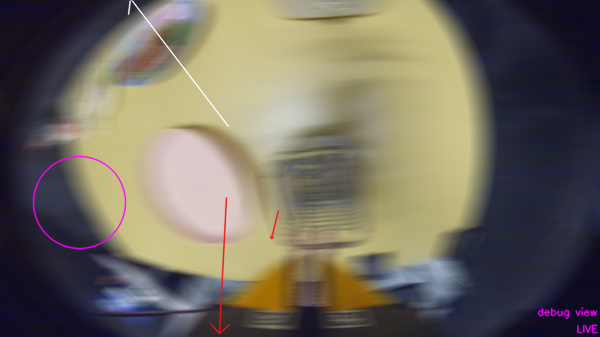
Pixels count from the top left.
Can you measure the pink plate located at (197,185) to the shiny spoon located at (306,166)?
Somewhere around 167 millimeters.
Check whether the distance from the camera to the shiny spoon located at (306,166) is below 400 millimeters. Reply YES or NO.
YES
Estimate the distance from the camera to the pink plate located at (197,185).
The pink plate located at (197,185) sits about 264 millimeters away.
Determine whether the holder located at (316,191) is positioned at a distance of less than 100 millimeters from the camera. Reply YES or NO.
NO
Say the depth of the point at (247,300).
It's 76 millimeters away.
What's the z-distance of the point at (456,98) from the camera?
It's about 184 millimeters away.
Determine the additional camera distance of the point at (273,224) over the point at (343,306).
210 millimeters behind.
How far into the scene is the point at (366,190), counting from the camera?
Maybe 242 millimeters.
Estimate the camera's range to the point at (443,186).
Somewhere near 226 millimeters.
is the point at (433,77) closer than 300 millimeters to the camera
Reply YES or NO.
YES
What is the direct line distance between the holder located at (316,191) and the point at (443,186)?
Approximately 187 millimeters.
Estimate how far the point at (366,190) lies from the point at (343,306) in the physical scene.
My estimate is 190 millimeters.
